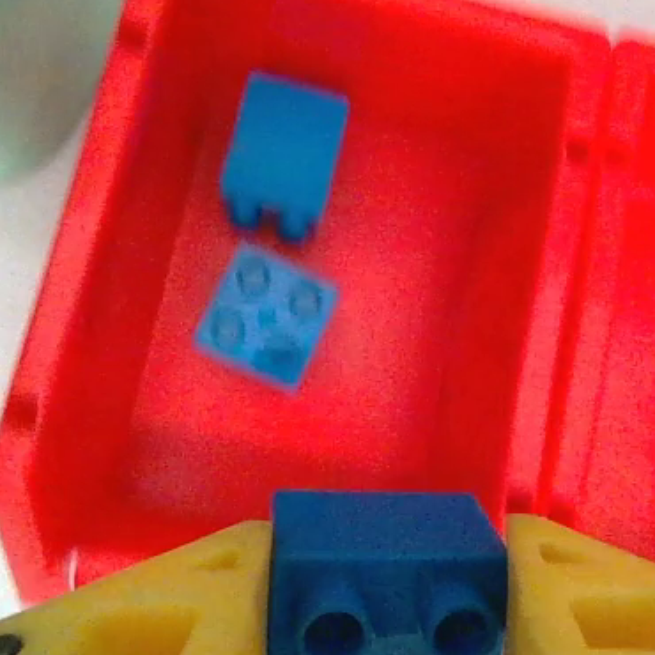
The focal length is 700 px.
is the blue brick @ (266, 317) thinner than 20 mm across No.
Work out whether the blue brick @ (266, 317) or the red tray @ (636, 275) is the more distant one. The red tray.
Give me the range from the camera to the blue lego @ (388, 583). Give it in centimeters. 7.9 cm.
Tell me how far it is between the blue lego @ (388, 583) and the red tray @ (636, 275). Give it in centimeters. 19.8 cm.
